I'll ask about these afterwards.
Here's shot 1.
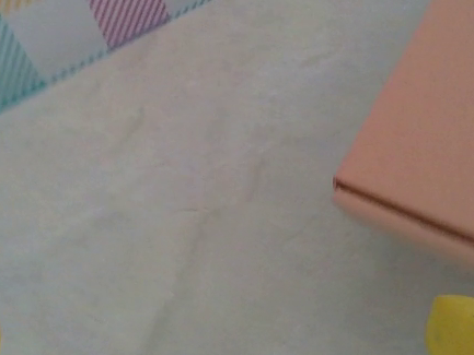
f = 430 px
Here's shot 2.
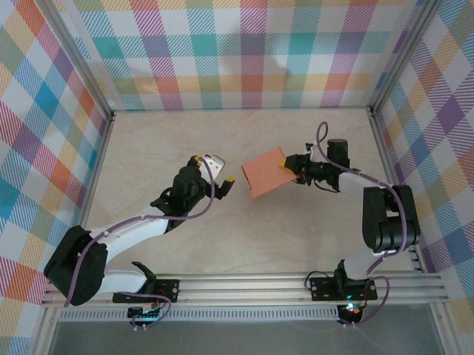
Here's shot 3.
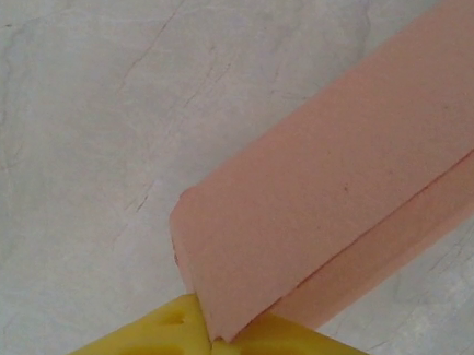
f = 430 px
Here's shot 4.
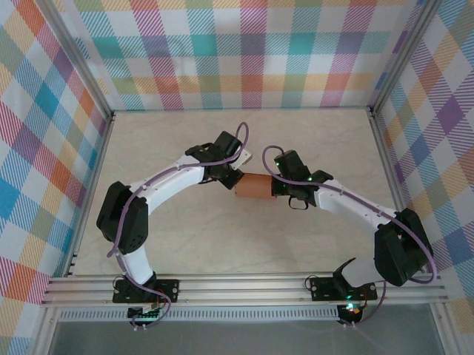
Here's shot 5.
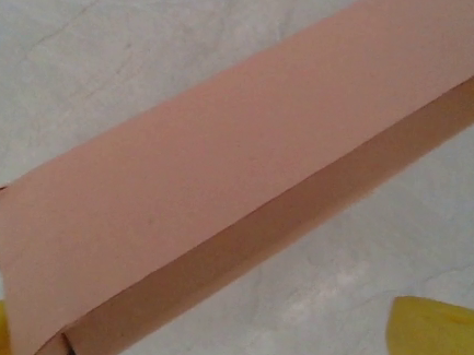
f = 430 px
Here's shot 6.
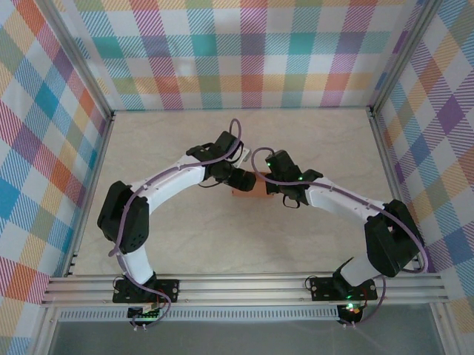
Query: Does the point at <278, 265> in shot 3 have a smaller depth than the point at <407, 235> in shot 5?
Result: Yes.
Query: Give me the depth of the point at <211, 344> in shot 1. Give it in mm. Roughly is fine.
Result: 259 mm.
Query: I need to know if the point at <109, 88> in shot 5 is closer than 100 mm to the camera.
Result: No.
